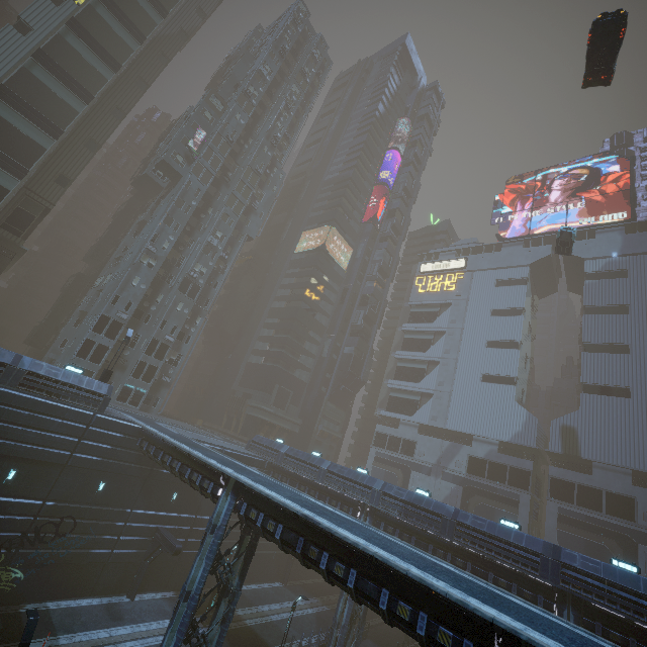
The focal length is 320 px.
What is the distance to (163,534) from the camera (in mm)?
26031

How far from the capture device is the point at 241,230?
5138 cm

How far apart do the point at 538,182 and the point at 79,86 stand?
7400 cm

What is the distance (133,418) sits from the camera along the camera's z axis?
94.4ft

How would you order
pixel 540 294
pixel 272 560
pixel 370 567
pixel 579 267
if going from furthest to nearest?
pixel 540 294 → pixel 579 267 → pixel 272 560 → pixel 370 567

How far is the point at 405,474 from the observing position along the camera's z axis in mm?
51406

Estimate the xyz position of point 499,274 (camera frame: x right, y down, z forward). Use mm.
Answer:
(31850, -8852, 58406)

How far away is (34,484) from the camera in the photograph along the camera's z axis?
70.0ft

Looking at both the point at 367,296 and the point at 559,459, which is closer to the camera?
the point at 559,459

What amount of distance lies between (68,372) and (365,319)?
168 ft

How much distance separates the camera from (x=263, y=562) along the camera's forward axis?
116 feet

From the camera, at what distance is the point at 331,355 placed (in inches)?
2482

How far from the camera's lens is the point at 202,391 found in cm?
5891

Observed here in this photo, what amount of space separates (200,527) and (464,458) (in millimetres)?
36647

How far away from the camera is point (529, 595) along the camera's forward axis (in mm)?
19484

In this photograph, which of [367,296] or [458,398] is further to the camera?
[367,296]

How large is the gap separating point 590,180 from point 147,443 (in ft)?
250

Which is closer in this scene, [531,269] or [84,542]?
[84,542]

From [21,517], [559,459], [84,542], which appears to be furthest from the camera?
[559,459]

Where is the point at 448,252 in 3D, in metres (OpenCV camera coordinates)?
(26.15, -14.93, 67.75)

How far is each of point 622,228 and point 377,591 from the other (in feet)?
208

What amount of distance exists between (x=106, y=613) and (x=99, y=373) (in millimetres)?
23023

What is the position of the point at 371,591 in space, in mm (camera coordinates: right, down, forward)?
(1672, 9347, 11266)
